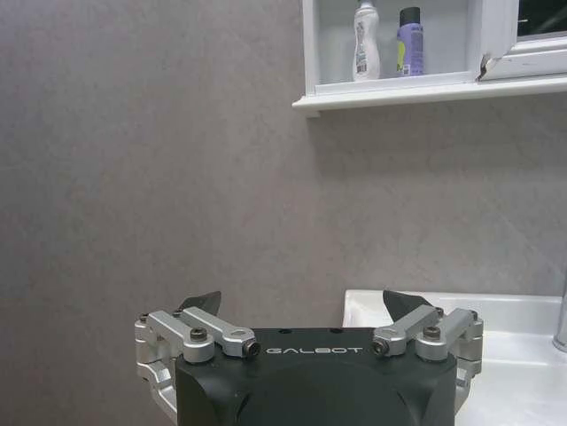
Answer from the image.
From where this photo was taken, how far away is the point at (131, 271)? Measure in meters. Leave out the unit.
0.873

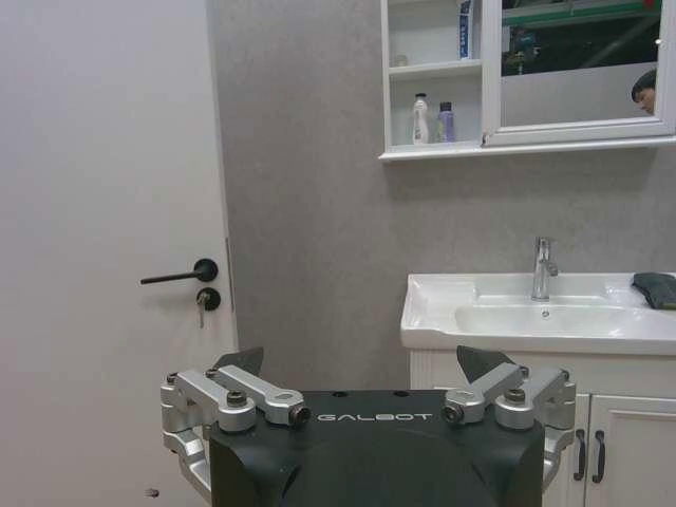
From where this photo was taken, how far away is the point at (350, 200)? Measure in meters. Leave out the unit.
1.375

